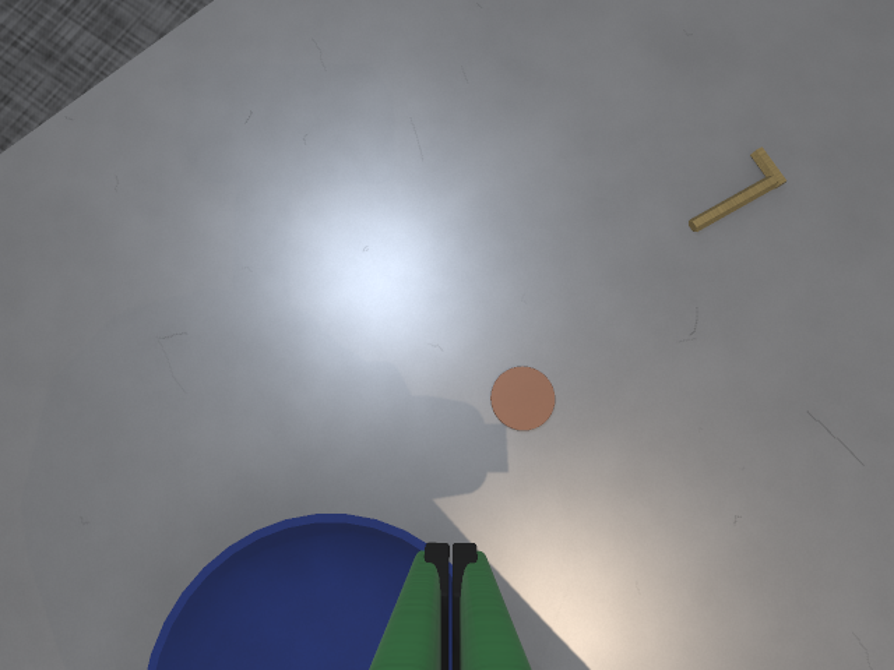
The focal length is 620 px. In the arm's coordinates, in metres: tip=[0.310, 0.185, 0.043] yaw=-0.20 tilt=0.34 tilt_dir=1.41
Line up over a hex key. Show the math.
Hex key: at (743, 196)
Spot straight below the gripper: (455, 532)
Error right in the image ≈ 0.121 m
Error up in the image ≈ 0.137 m
Image right, in the arm's axes = (cos(yaw), sin(yaw)) = (cos(-0.20), sin(-0.20)) = (0.980, -0.199)
Image up, in the arm's axes = (-sin(yaw), cos(yaw)) = (0.199, 0.980)
Move = error right × image right + error up × image up = 0.121 × (0.980, -0.199) + 0.137 × (0.199, 0.980) = (0.146, 0.110) m
New position = tip + move = (0.310, 0.185) + (0.146, 0.110) = (0.456, 0.295) m
Length of the move = √(0.146² + 0.110²) = 0.183 m
Lined up to begin with (within 0.02 m)? 0.183 ≥ 0.02, so no
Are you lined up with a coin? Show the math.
Coin: at (523, 398)
Spot straight below the gripper: (455, 532)
Error right in the image ≈ 0.027 m
Error up in the image ≈ 0.052 m
Image right, in the arm's axes = (cos(yaw), sin(yaw)) = (cos(-0.20), sin(-0.20)) = (0.980, -0.199)
Image up, in the arm's axes = (-sin(yaw), cos(yaw)) = (0.199, 0.980)
Move = error right × image right + error up × image up = 0.027 × (0.980, -0.199) + 0.052 × (0.199, 0.980) = (0.037, 0.046) m
New position = tip + move = (0.310, 0.185) + (0.037, 0.046) = (0.347, 0.231) m
Length of the move = √(0.037² + 0.046²) = 0.059 m
Lined up (within 0.02 m)? 0.059 ≥ 0.02, so no
